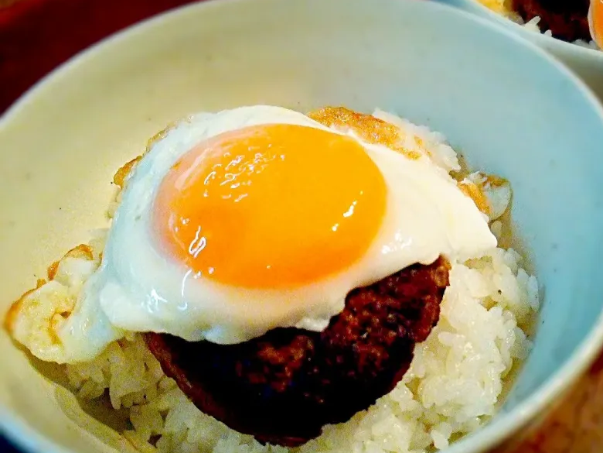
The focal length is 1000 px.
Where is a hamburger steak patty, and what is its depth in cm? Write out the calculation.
Position in the image: (311, 362)
Edges: (193, 401), (439, 313)
Size in the image = √((439 − 193)² + (401 − 313)²) = 261 px
Real size ≈ 4.7 cm
Depth = focal length × real size / size in the image = 1000 × 4.7 / 261 = 18.0 cm
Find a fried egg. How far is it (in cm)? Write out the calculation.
Position in the image: (264, 229)
Edges: (87, 279), (455, 183)
Size in the image = √((455 − 87)² + (279 − 183)²) = 380 px
Real size ≈ 7.0 cm
Depth = focal length × real size / size in the image = 1000 × 7.0 / 380 = 18.4 cm
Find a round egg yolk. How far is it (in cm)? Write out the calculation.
Position in the image: (272, 206)
Edges: (154, 217), (386, 194)
Size in the image = √((386 − 154)² + (217 − 194)²) = 233 px
Real size ≈ 4.3 cm
Depth = focal length × real size / size in the image = 1000 × 4.3 / 233 = 18.5 cm
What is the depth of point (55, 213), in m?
0.21
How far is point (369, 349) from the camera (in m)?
0.18
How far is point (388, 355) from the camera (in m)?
0.18
